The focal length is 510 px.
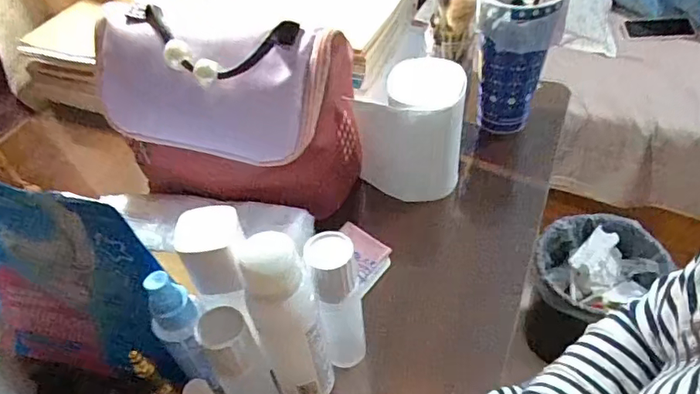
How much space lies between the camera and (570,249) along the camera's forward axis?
1.119 m

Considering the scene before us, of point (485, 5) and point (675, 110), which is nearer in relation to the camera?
point (485, 5)

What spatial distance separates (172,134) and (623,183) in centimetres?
109.9

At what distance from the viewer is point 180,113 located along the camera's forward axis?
47.4 centimetres

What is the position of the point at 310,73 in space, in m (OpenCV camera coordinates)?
(-0.033, -0.103, 0.441)

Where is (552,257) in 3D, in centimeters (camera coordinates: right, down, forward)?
(45.1, 13.8, 113.0)

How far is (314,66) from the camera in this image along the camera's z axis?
43.9 centimetres

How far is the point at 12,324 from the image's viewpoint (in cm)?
42.4

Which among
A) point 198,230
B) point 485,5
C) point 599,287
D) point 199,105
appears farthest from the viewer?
point 599,287

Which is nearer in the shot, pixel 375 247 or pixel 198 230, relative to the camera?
pixel 198 230

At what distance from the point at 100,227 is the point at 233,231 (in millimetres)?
92

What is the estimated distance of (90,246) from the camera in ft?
1.162

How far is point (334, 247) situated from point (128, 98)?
0.274 meters

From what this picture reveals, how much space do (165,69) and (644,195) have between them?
1.173 m

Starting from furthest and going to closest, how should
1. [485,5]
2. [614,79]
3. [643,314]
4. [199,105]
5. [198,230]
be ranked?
[614,79], [485,5], [199,105], [643,314], [198,230]

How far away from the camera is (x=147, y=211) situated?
1.683ft

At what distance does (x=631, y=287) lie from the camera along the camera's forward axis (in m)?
1.045

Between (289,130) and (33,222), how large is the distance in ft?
0.699

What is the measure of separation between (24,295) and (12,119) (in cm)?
45.1

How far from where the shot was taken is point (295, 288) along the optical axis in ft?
1.025

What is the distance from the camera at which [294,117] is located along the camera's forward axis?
1.499ft

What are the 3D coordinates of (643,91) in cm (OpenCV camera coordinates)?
(66.6, -23.5, 118.7)

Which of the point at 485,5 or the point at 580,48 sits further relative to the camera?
the point at 580,48
